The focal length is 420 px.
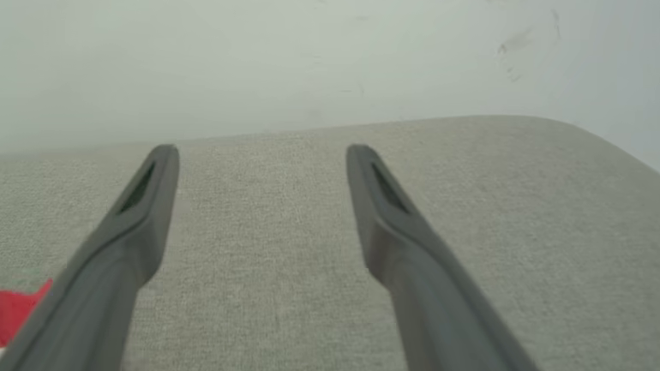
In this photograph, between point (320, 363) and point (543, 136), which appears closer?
point (320, 363)

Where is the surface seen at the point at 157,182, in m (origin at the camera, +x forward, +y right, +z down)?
(0.086, -0.037, 0.000)

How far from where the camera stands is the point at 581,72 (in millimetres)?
637

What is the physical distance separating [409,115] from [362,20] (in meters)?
0.161

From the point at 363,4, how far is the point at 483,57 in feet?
0.620

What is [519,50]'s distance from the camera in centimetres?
60.1

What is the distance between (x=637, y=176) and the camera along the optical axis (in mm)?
370

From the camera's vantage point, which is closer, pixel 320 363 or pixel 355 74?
pixel 320 363

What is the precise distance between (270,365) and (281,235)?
90 mm

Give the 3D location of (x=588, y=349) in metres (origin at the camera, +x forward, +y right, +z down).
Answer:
(0.232, 0.124, 0.079)

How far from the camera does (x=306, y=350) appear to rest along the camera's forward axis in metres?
0.216

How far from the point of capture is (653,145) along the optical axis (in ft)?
2.405

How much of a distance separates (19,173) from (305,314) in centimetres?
30.8

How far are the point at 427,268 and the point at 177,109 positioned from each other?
550 mm

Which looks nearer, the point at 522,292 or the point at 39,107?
the point at 522,292

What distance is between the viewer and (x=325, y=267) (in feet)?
0.852

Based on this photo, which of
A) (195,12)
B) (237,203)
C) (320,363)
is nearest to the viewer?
(320,363)

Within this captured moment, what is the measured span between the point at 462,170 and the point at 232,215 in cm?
19.0

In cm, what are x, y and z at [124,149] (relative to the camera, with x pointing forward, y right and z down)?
(39.7, -20.9, -3.5)

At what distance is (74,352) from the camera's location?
0.191 feet

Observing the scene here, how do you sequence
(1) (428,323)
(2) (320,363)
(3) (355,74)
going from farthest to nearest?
1. (3) (355,74)
2. (2) (320,363)
3. (1) (428,323)

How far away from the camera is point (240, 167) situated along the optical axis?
35.6 cm

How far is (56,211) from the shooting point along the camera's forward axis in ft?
0.964
